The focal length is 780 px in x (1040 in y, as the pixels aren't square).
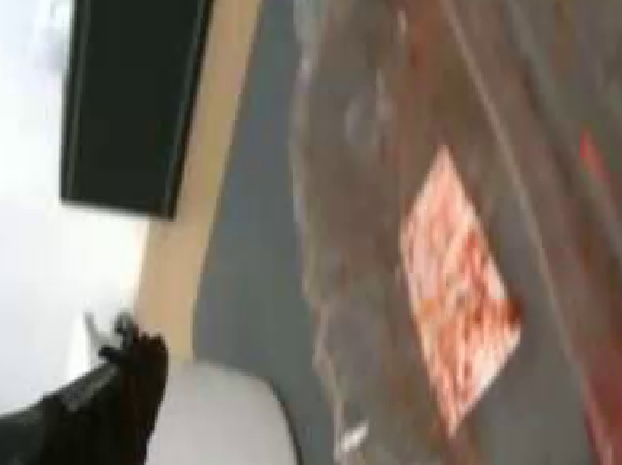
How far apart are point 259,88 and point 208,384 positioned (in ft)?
0.53

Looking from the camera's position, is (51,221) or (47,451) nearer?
(47,451)

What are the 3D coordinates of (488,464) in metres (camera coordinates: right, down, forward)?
(0.044, 0.043, 0.189)

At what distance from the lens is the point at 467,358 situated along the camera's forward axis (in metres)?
0.20

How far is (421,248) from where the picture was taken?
22.9 cm

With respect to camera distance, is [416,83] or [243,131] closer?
[416,83]

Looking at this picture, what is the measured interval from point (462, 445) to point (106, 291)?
773mm

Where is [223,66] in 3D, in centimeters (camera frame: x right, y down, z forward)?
(-6.0, -8.8, 58.4)

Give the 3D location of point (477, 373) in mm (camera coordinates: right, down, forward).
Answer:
(43, 27, 197)

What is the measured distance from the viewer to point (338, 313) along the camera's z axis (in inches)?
9.45

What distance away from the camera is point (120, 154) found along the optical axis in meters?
0.68

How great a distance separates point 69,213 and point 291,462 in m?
0.57

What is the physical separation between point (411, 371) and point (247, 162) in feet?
0.93

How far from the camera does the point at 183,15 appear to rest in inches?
24.93

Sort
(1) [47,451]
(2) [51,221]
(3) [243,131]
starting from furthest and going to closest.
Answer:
(2) [51,221] → (3) [243,131] → (1) [47,451]

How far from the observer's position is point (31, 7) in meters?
0.75

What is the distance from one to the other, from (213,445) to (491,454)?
0.17 meters

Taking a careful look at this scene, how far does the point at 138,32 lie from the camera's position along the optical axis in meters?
0.64

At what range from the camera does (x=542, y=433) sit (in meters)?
0.18

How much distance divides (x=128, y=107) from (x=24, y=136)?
19.6 cm

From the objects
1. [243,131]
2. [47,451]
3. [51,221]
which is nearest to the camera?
[47,451]

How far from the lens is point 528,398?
0.598 ft
